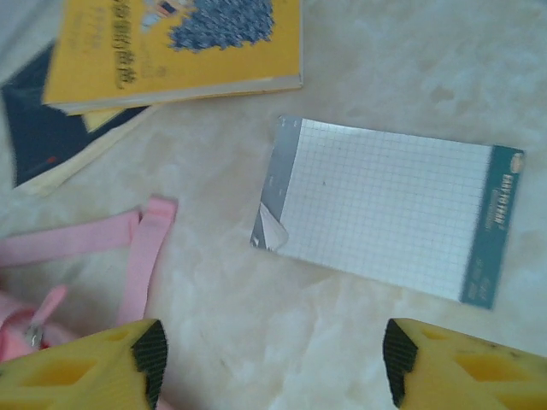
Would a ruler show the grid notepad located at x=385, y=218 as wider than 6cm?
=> yes
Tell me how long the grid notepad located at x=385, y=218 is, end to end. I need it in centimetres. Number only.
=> 15.0
